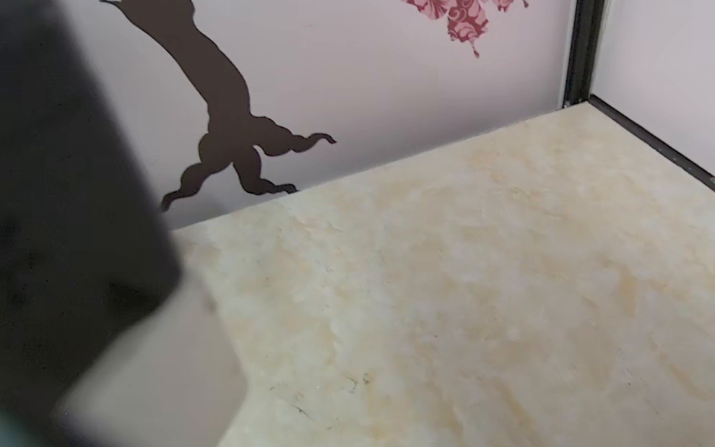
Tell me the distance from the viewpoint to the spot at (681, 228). 0.489 m
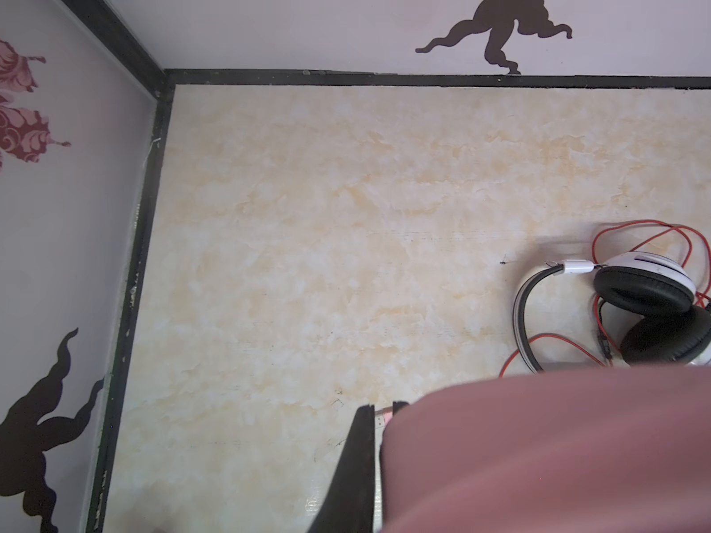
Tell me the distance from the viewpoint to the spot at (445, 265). 0.439 m
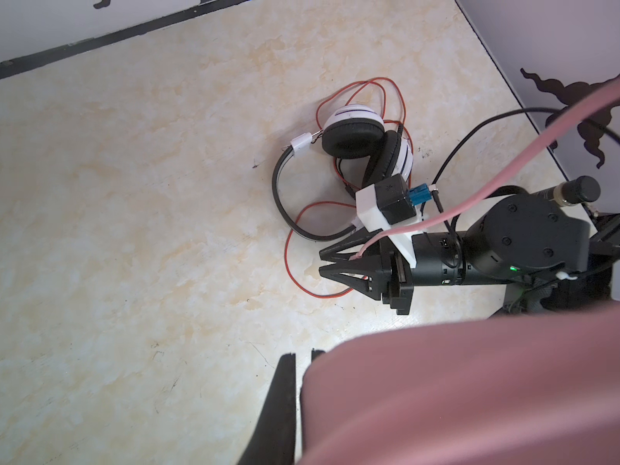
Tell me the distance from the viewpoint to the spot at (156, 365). 0.372 m
